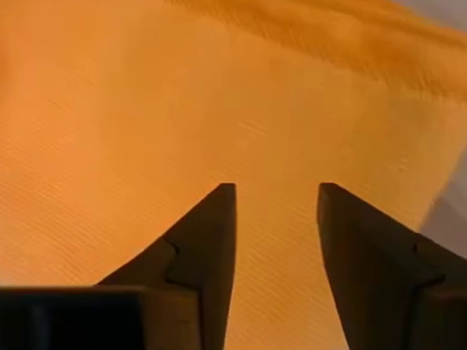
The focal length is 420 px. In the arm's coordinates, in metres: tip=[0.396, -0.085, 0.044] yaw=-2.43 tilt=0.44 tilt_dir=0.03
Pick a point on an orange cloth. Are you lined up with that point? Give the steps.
Orange cloth: at (167, 67)
Spot straight below the gripper: (308, 175)
Gap right in the picture ≈ -0.051 m
Gap up in the picture ≈ 0.036 m
Picture right, in the arm's axes = (cos(yaw), sin(yaw)) = (cos(-2.43), sin(-2.43)) = (-0.757, -0.653)
Picture up, in the arm's axes = (-sin(yaw), cos(yaw)) = (0.653, -0.757)
Move = gap right · picture right + gap up · picture up = -0.051 · (-0.757, -0.653) + 0.036 · (0.653, -0.757) = (0.062, 0.006) m
New position = tip + move = (0.396, -0.085) + (0.062, 0.006) = (0.458, -0.079) m
Distance to move = √(0.062² + 0.006²) = 0.062 m
Lined up (within 0.02 m)? 0.062 ≥ 0.02, so no
